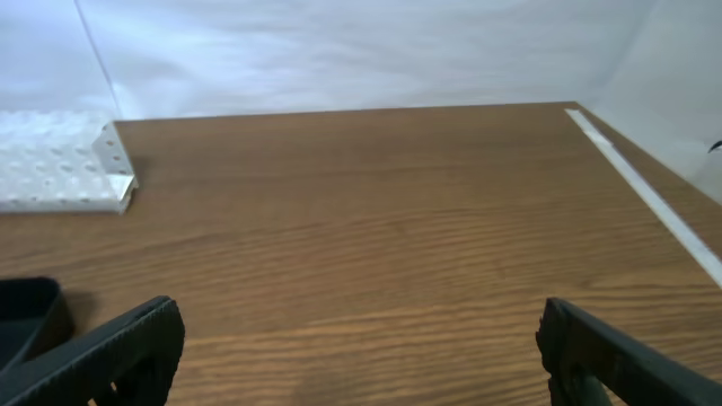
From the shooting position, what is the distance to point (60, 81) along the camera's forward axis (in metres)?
0.496

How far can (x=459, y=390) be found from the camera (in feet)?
0.891

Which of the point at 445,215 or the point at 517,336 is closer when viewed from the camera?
the point at 517,336

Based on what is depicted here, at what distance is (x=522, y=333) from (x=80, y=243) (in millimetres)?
425

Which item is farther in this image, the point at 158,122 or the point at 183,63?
the point at 158,122

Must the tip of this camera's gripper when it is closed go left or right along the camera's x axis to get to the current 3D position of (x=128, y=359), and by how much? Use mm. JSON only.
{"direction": "left", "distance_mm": 49}

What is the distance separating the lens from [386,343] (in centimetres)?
29.8

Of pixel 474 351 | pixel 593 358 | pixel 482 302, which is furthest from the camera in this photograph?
pixel 482 302

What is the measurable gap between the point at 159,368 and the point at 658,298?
1.390 ft

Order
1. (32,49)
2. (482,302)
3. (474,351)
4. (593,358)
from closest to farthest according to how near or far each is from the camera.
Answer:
(593,358), (474,351), (482,302), (32,49)

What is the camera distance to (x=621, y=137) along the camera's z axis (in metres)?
0.593

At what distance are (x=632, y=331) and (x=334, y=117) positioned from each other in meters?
0.459

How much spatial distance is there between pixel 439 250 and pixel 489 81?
0.382 m

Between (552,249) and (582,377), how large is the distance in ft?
1.123

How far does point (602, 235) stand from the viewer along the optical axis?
0.412m

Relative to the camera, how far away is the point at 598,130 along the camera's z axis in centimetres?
60.5

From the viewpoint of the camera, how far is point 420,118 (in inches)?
23.48

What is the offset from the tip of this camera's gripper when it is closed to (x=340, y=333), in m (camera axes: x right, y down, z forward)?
(-0.018, 0.075, 0.205)

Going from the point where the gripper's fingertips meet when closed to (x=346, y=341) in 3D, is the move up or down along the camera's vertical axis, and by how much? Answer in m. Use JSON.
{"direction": "down", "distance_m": 0.080}

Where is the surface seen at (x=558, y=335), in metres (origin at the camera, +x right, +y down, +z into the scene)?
(0.047, 0.031, 0.087)

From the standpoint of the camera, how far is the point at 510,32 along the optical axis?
1.884 ft

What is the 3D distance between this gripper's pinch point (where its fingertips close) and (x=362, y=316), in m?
0.227

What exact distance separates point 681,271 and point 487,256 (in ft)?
0.659

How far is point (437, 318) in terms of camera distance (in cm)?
31.7

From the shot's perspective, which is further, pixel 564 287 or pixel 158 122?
pixel 158 122

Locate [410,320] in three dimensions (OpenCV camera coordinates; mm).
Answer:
(42, 98, 315)

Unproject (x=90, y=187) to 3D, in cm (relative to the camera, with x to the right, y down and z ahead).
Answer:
(-28.2, -2.0, 38.0)
